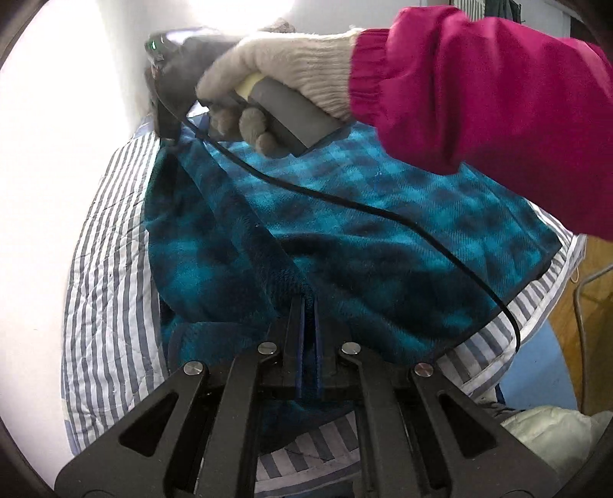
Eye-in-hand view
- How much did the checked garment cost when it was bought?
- Can't tell from the photo
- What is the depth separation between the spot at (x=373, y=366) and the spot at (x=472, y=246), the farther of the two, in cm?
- 14.3 cm
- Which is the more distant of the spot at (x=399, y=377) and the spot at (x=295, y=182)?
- the spot at (x=295, y=182)
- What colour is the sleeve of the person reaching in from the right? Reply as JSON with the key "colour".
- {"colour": "magenta"}
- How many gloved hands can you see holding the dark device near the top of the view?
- One gloved hand
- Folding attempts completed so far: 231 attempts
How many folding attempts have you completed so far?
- 231 attempts
